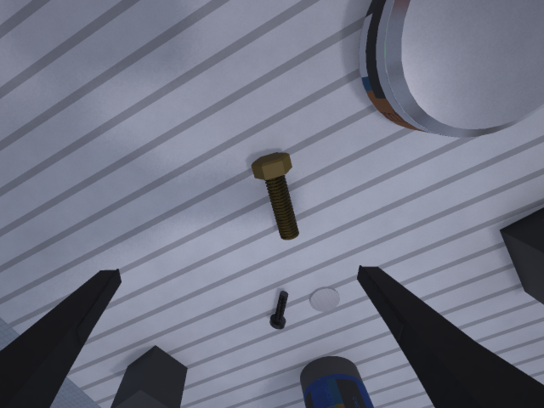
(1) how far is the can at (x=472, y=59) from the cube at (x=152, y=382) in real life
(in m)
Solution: 0.252
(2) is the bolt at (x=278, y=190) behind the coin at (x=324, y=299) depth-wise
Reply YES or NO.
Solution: NO
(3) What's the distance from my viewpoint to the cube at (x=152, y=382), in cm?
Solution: 18.1
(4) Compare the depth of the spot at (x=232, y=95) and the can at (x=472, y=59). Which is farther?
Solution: spot at (x=232, y=95)
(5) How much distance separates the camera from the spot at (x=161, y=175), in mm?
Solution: 154
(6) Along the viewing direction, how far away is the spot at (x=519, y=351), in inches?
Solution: 9.4
